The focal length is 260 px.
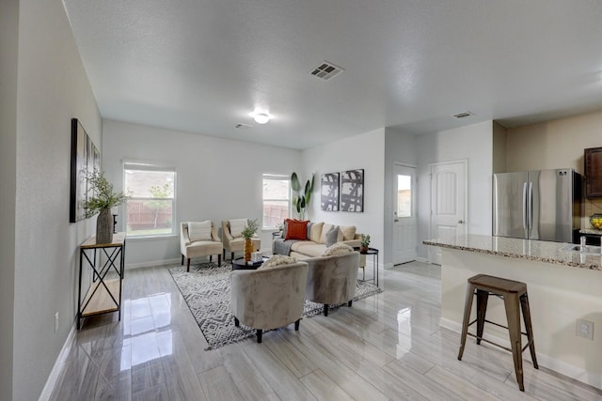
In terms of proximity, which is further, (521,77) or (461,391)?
(521,77)

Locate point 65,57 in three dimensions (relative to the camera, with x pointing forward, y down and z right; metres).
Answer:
(2.05, -1.14, -1.88)

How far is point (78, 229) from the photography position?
271 centimetres

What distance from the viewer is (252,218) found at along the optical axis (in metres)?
6.17

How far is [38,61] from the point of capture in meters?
1.51

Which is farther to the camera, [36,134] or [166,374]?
[166,374]

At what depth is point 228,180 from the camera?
5.86 m

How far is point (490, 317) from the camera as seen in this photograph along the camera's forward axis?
2.37m

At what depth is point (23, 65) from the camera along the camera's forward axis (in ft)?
4.35

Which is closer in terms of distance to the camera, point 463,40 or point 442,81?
point 463,40

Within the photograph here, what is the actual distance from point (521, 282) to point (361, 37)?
2.46m

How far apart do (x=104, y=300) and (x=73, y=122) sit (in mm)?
1899

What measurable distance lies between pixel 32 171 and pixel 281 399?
2063 mm

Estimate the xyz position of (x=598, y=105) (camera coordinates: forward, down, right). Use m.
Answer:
(3.61, -1.34, 4.19)

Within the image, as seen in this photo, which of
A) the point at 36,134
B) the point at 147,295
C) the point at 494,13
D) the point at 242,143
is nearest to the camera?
the point at 36,134

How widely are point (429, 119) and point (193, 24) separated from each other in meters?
3.83

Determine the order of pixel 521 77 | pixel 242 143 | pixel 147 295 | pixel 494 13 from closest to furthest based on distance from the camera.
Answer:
pixel 494 13 < pixel 521 77 < pixel 147 295 < pixel 242 143

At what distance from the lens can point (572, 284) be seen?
6.33 ft

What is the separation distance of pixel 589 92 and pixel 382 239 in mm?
3364

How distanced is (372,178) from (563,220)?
2810 mm

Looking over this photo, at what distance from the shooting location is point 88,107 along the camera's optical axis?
3.14 meters

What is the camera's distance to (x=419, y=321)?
9.13 feet

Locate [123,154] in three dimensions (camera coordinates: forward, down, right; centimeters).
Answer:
(470, -84, -325)
